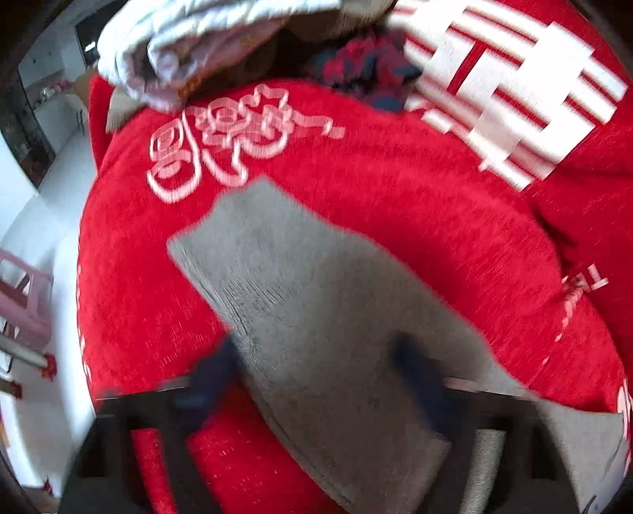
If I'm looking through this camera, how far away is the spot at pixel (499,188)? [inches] 7.0 in
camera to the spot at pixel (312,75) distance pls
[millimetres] 256 mm
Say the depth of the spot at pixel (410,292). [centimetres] 12.1 cm
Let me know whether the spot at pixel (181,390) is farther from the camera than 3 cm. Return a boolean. true
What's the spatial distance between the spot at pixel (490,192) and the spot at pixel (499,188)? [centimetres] 2.2 cm
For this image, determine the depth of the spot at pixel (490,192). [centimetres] 17.2 cm
